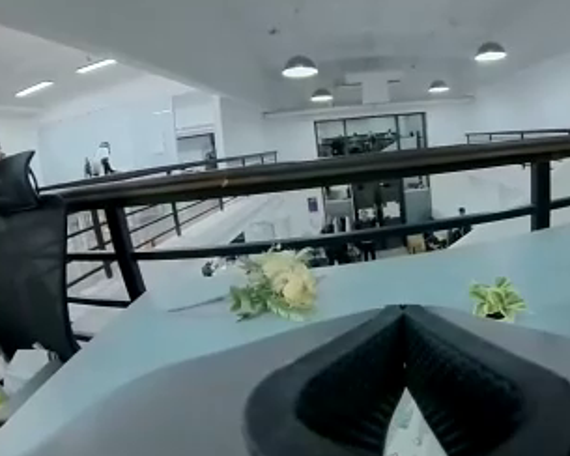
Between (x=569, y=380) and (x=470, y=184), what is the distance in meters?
7.653

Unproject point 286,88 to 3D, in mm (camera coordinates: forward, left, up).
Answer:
(6158, 115, 3143)

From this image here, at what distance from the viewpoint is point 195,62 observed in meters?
3.673

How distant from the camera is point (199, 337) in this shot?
0.531 m

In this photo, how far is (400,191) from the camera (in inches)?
294.47

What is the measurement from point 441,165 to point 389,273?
0.336 metres

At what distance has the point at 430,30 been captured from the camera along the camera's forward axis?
3883 millimetres

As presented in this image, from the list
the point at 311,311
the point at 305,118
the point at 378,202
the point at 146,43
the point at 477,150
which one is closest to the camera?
the point at 311,311

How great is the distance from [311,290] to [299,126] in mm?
6482

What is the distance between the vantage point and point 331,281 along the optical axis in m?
0.643

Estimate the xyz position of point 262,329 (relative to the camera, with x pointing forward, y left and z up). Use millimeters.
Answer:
(521, 44, -177)

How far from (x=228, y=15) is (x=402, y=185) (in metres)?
6.045

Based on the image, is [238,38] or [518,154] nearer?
[518,154]

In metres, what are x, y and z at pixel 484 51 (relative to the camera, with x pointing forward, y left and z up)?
(2.802, -2.727, 2.534)

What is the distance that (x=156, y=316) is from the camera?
621 mm

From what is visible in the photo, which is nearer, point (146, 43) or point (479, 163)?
point (479, 163)

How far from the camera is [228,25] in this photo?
3.896m

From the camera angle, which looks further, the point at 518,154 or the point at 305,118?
the point at 305,118

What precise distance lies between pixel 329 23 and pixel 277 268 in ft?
16.313

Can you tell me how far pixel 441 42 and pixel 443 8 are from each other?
3.935 feet

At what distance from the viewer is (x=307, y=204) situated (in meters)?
8.085

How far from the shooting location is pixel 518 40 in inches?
121.47

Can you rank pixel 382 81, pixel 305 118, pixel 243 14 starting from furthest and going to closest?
pixel 305 118, pixel 382 81, pixel 243 14
